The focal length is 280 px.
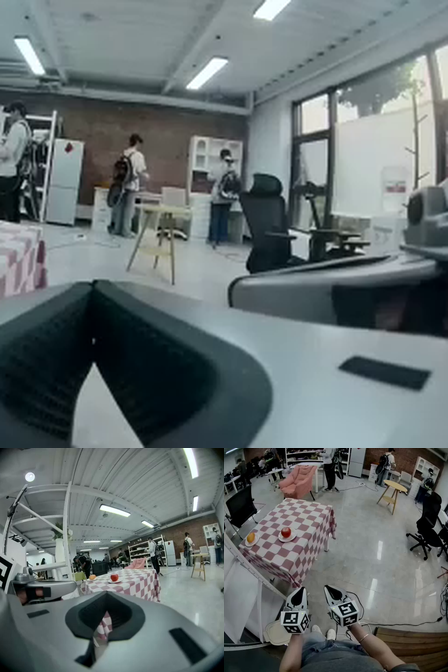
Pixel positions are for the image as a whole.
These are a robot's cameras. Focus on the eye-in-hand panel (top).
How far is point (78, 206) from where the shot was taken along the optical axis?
4.728m

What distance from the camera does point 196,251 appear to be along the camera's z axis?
4493 millimetres

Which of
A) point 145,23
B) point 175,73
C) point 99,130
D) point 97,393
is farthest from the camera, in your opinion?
point 99,130

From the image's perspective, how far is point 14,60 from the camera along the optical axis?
125.19 inches

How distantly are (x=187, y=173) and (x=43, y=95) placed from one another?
3318mm

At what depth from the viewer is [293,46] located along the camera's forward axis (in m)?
3.666

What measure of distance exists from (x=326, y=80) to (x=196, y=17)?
2458 millimetres

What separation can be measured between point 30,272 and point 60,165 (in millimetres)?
4272

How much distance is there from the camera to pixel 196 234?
5.296 m

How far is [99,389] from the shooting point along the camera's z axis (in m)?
1.191

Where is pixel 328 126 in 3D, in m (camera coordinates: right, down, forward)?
(1.794, -1.490, 4.742)

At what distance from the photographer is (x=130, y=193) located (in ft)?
14.959

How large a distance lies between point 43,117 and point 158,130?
229.4 cm

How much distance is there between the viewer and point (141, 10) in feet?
8.144

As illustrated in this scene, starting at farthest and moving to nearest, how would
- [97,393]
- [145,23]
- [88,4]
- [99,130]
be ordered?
[99,130] > [145,23] > [88,4] > [97,393]

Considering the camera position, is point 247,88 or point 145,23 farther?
point 247,88

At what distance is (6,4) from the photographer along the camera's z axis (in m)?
1.806

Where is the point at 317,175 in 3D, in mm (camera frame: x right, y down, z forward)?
(1639, -789, 5168)

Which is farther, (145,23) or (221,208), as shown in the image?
(221,208)

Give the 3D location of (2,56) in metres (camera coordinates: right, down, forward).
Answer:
(-3.419, -2.717, 2.987)

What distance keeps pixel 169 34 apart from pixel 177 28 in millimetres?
177

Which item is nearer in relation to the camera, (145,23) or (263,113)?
(145,23)

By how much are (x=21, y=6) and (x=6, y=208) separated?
241.1 cm
